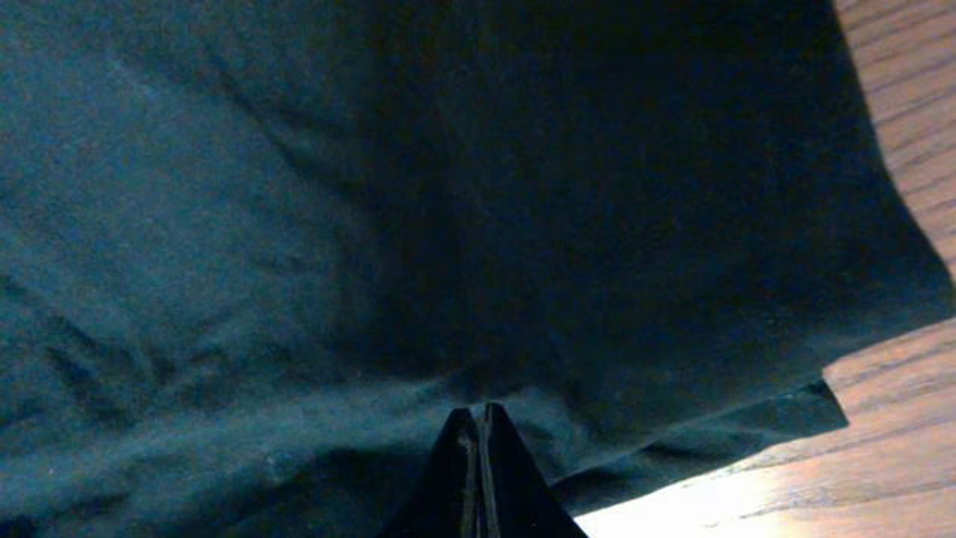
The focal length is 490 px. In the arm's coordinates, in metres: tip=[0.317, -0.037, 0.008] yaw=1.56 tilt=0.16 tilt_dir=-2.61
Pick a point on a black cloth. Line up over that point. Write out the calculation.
Black cloth: pixel (377, 214)
Going straight down, the gripper lands at: (478, 400)
Offset right in the picture: about -0.021 m
Offset up in the picture: about 0.042 m
Picture right, in the arm's axes = (cos(yaw), sin(yaw)) = (cos(1.56), sin(1.56)) = (0.011, 1.000)
Picture up, in the arm's axes = (-sin(yaw), cos(yaw)) = (-1.000, 0.011)
Move = offset right * picture right + offset up * picture up = -0.021 * (0.011, 1.000) + 0.042 * (-1.000, 0.011) = (-0.042, -0.021) m
Goal = tip + move = (0.317, -0.037) + (-0.042, -0.021) = (0.275, -0.058) m
Length of the move = sqrt((-0.042)^2 + (-0.021)^2) = 0.047 m
Lined up to begin with (within 0.02 m)? 0.047 >= 0.02, so no
